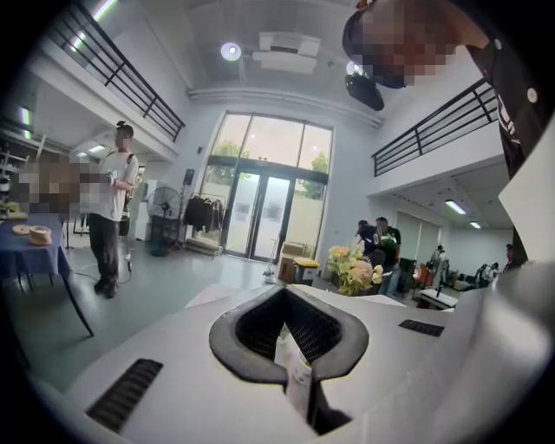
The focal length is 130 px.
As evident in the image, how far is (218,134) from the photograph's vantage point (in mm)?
3197

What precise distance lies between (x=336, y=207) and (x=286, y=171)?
1573mm

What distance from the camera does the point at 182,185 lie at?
287.8 centimetres

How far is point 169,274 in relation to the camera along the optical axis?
158.3 centimetres

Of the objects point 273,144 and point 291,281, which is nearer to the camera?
point 291,281

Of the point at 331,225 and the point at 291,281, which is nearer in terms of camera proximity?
the point at 291,281

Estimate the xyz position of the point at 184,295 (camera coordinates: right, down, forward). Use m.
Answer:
(-1.190, 0.923, 1.277)

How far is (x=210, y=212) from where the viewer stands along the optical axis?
270.7cm

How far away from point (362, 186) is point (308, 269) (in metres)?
2.685

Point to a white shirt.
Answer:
(111, 216)

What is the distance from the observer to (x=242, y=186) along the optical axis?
3277 millimetres

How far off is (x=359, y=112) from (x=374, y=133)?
2.946ft

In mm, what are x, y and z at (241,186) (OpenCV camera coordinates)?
(-1018, -908, 3277)

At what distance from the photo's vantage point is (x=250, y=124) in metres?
3.276

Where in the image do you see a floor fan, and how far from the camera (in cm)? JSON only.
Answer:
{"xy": [160, 213], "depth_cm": 234.9}

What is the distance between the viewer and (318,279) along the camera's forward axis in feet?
9.136

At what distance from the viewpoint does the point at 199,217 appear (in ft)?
8.748

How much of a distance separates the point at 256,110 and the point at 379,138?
3.723m
